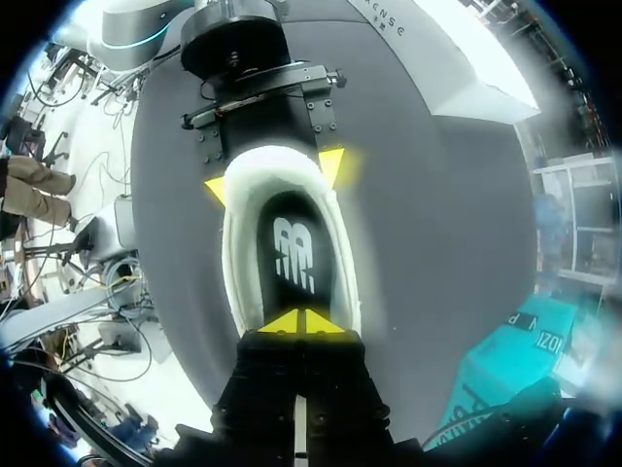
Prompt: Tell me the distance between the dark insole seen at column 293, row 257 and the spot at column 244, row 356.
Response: roughly 9.1 centimeters

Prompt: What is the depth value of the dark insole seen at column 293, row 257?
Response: roughly 15.5 centimeters

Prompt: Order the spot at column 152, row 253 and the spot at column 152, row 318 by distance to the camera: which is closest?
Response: the spot at column 152, row 253

